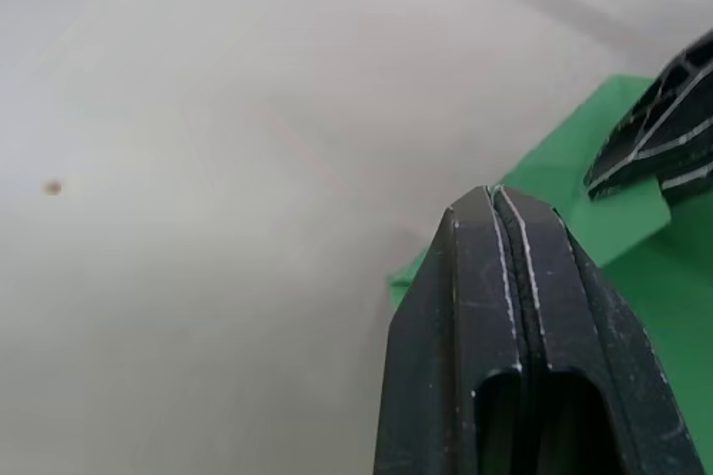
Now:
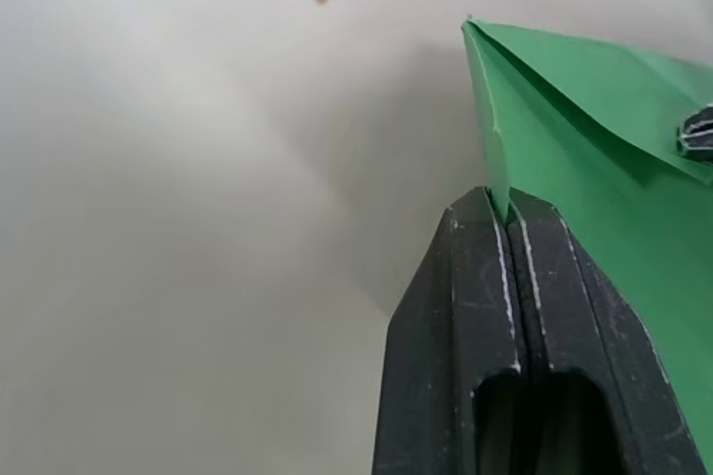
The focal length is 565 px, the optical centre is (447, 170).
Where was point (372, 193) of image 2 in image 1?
[167, 399]
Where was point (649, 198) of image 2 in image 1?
hidden
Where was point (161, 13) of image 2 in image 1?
out of view
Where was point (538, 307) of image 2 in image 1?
on the gripper
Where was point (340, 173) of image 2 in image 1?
[122, 390]
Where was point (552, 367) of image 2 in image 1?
on the gripper
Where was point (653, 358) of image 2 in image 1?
on the gripper
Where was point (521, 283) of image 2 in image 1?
on the gripper
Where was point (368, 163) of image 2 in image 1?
[155, 362]
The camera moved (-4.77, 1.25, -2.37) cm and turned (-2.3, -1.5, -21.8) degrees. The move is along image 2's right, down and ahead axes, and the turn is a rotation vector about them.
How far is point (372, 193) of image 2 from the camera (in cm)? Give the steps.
Match in image 1: (167, 399)
Lens distortion: small
Corrected for the turn = (167, 399) rotated by (2.3, 1.5, 21.8) degrees = (129, 257)
Parallax in x = 129 − 372 = -243 px
Pixels from centre = 129 − 447 = -318 px
Depth = (focal length × move right − pixels from centre × move ahead) ÷ parallax = (565 × (-4.77) − (-318) × (-2.37)) ÷ (-243) = (-2695.05 − 753.66) ÷ (-243) = -3448.71 ÷ (-243) = 14.2 cm
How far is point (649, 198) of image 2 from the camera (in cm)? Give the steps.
Match in image 1: hidden, so can't triangulate
Estimated depth ≈ 14.0 cm
